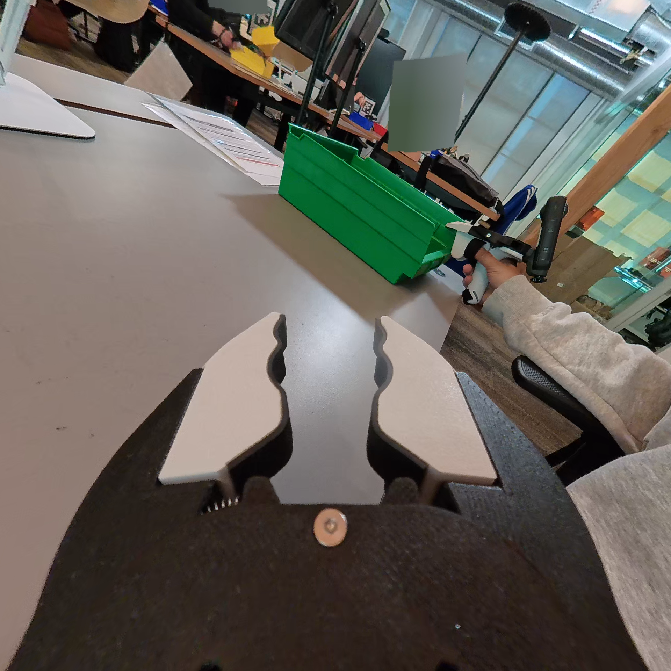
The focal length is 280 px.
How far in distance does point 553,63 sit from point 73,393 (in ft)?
23.653

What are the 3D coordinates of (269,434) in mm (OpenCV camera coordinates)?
(-16, 25, 71)

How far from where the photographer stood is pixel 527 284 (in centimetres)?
44.7

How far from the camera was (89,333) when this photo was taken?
17.1 centimetres

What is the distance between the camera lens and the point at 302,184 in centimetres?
44.3

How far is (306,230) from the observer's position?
1.418 ft

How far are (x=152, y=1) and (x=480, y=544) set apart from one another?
4782 millimetres

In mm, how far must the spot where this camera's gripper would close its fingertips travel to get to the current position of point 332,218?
343

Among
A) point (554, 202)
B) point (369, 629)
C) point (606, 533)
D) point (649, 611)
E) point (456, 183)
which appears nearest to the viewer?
point (369, 629)

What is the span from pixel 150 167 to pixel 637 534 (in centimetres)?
58.5

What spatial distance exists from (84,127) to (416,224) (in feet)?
1.408

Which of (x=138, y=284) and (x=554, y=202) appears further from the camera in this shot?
(x=554, y=202)

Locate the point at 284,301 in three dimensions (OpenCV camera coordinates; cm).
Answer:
(-5.1, -3.4, 28.1)

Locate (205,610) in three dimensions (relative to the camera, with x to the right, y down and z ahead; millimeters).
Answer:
(-19, 40, 41)

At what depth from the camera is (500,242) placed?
0.454 meters

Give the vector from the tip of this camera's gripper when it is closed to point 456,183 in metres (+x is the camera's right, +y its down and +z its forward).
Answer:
(0.663, -0.817, 1.388)

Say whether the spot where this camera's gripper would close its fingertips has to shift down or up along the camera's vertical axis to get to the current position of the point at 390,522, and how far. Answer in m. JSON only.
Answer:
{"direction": "down", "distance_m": 0.043}

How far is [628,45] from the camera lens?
11.699 feet

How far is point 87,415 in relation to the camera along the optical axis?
142 mm

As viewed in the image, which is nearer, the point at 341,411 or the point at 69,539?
the point at 69,539

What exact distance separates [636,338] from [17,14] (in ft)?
20.497

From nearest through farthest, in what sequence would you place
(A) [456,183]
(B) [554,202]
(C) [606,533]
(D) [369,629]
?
(D) [369,629] → (C) [606,533] → (B) [554,202] → (A) [456,183]

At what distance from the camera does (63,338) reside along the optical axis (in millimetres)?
162

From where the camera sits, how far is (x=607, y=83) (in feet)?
13.684

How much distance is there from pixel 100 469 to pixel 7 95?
464 mm

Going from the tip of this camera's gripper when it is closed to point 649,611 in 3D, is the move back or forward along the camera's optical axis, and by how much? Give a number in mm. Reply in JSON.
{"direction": "forward", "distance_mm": 22}

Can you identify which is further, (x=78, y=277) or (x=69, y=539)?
(x=78, y=277)
